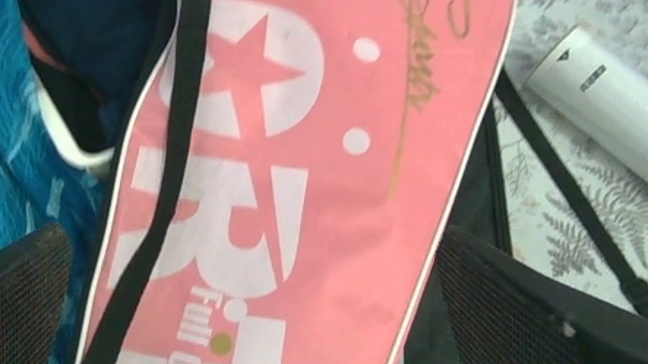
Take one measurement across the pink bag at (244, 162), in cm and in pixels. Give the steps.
Actual size ≈ 19.4 cm
Edges: (125, 133), (446, 213)
Apparent size = √((446 - 125)² + (213 - 133)²) = 331 px
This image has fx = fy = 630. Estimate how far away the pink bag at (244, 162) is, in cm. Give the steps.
Depth = focal length · actual size / apparent size = 630 · 19.4 / 331 = 36.9 cm
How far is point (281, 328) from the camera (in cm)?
33.0
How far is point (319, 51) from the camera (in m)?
0.388
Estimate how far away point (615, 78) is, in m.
0.502
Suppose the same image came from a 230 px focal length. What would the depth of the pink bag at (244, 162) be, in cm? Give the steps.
Depth = focal length · actual size / apparent size = 230 · 19.4 / 331 = 13.5 cm
